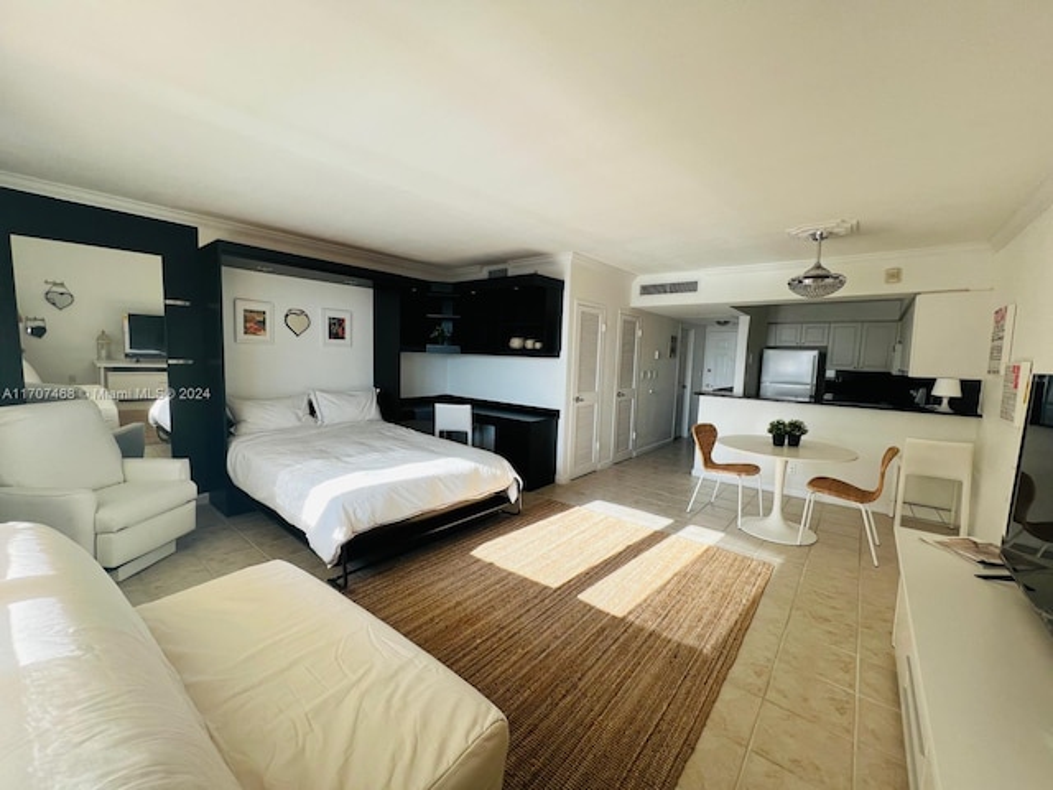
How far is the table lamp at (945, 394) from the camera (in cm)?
432.4
